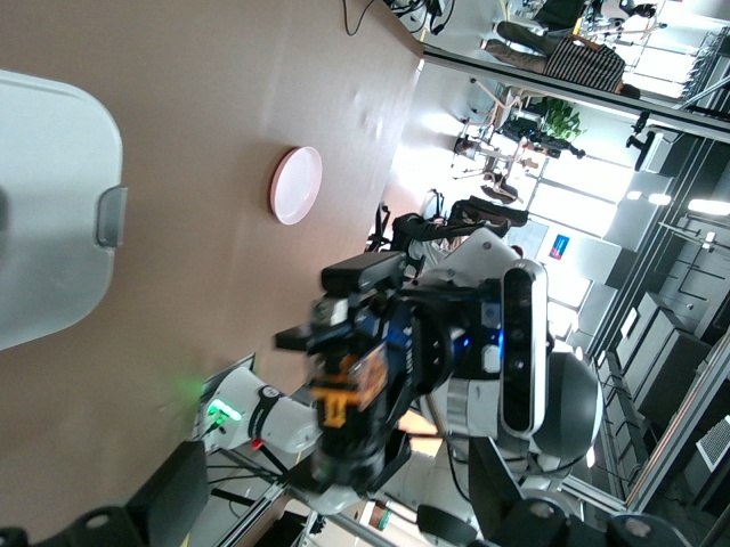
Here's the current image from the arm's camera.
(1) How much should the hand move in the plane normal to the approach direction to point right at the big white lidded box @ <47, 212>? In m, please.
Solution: left by 0.271 m, up by 0.100 m
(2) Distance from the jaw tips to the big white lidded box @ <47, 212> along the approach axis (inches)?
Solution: about 8.9 in
